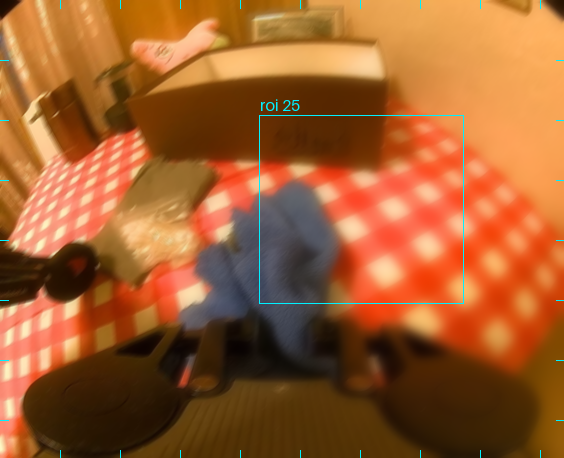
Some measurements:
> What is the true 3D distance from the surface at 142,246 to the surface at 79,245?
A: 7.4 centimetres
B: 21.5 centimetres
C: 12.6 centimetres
A
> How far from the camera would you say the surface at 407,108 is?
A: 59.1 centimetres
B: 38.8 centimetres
B
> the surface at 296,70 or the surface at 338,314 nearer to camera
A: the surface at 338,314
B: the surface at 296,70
A
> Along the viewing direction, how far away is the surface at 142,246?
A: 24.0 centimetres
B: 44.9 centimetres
A
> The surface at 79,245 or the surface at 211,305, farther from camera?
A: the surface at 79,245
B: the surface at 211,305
A
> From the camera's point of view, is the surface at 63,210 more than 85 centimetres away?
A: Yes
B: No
B
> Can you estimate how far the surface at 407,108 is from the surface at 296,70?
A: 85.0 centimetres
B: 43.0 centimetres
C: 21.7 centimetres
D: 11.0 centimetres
C
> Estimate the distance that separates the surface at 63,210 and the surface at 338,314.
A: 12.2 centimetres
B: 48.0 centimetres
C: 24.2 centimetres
B
